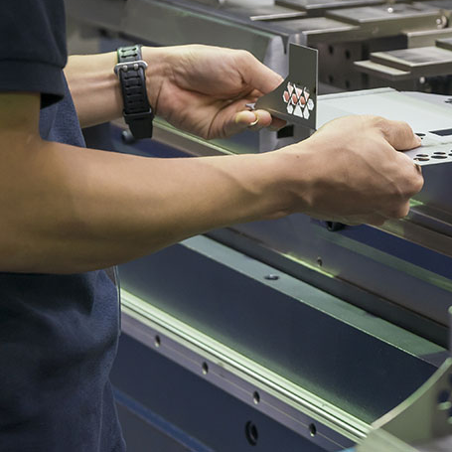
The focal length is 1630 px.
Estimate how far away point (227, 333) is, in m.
1.612
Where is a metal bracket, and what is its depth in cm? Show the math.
Location: (296, 89)
Edge pixels: (288, 121), (308, 47)
Size in the image = √((308 − 288)² + (121 − 47)²) = 77 px
Physical size ≈ 6.6 cm
Distance from the camera = focal length × physical size ÷ size in the image = 1630 × 6.6 ÷ 77 = 139.7 cm
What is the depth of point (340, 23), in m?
1.718
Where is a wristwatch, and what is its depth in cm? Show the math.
Location: (134, 90)
Edge pixels: (127, 47), (142, 138)
Size in the image = √((142 − 127)² + (138 − 47)²) = 92 px
Physical size ≈ 8.3 cm
Distance from the camera = focal length × physical size ÷ size in the image = 1630 × 8.3 ÷ 92 = 147.1 cm
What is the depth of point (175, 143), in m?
1.740
